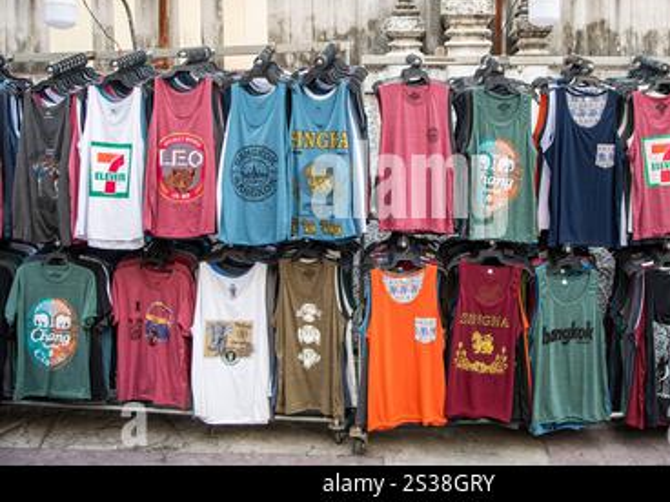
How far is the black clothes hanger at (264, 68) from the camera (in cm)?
510.5
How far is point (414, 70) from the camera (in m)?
5.121
